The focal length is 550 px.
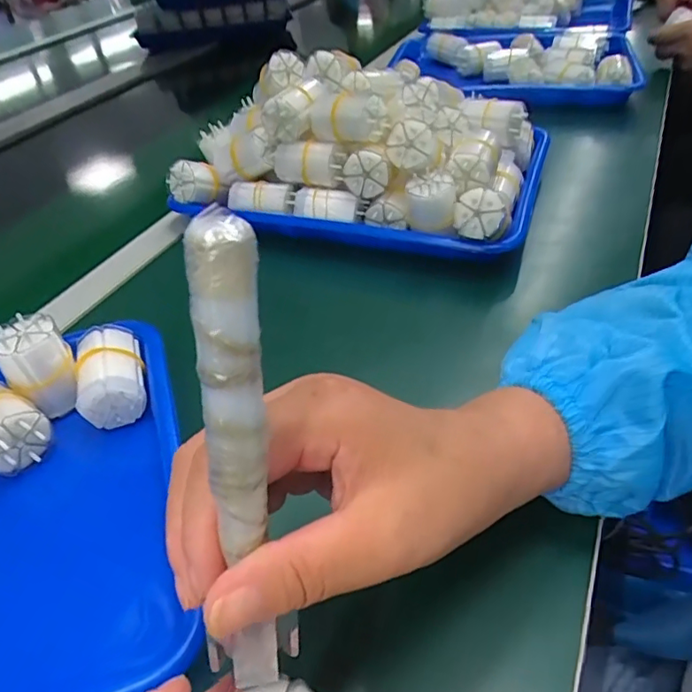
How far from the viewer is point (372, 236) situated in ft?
1.517

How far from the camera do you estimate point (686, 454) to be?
25.5 cm

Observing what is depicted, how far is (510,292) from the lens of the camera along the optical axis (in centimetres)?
47.1

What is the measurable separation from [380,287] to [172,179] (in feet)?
0.715

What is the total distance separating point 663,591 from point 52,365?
1.895 ft

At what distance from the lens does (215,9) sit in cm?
112.8

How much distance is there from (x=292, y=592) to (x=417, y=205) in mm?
338

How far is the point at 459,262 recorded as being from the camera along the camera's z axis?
454 millimetres

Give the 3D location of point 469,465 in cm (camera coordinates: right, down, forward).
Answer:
(4.4, 4.2, 19.5)

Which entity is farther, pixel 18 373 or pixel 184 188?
pixel 184 188

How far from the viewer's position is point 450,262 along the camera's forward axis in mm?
458

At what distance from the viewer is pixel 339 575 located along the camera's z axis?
169 mm

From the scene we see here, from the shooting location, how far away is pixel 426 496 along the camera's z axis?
0.594ft

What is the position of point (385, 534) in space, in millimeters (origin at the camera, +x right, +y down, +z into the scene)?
(12, 59, 174)

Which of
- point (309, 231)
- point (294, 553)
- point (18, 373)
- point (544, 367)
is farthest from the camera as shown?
point (309, 231)

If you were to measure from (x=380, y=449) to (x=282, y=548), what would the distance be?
43 mm

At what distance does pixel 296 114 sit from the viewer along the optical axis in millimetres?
466

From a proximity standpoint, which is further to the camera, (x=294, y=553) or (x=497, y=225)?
(x=497, y=225)

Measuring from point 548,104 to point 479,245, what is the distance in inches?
14.68

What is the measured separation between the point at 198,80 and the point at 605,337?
1.212 meters

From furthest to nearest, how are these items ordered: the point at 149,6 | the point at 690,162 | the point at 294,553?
the point at 149,6, the point at 690,162, the point at 294,553

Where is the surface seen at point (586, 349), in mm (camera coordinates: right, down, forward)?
(111, 1, 255)

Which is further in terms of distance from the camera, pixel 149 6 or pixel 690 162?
pixel 149 6
